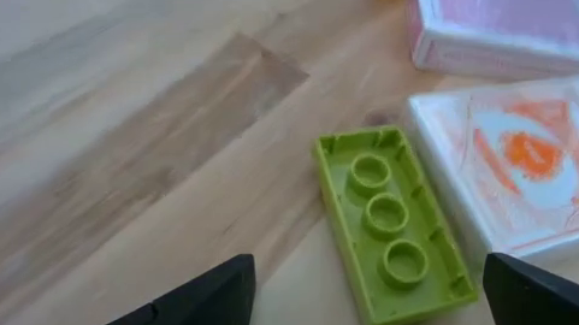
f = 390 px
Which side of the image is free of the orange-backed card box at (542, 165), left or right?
left

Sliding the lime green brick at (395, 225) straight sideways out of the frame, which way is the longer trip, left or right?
left

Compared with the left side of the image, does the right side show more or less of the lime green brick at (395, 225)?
more

